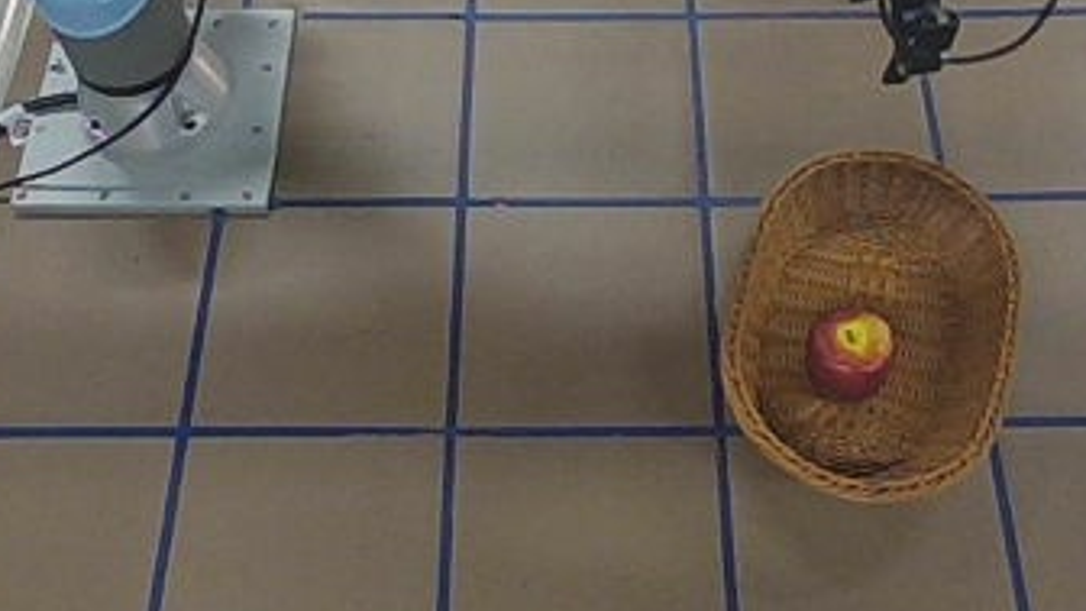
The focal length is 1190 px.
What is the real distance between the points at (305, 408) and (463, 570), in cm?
21.0
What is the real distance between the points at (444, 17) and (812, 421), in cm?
59.4
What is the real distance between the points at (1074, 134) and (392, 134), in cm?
69.8
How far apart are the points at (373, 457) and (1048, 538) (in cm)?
58.5
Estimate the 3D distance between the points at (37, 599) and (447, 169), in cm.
53.5
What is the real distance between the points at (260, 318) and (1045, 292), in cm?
74.1
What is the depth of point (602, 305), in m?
1.13
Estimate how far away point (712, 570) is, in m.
1.00
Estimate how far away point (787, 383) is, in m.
1.06
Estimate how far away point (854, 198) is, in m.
1.15
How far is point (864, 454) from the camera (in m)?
1.04
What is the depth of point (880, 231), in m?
1.15
